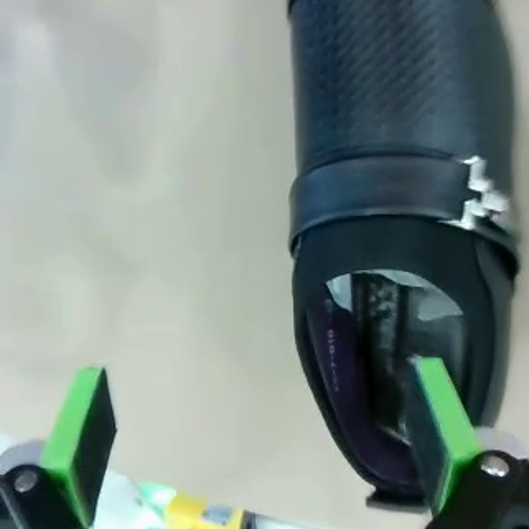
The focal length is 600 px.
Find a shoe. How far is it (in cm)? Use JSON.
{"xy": [402, 191], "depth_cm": 18.5}
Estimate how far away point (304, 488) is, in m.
0.348
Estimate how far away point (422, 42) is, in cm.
20.1
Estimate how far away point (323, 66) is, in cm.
21.5
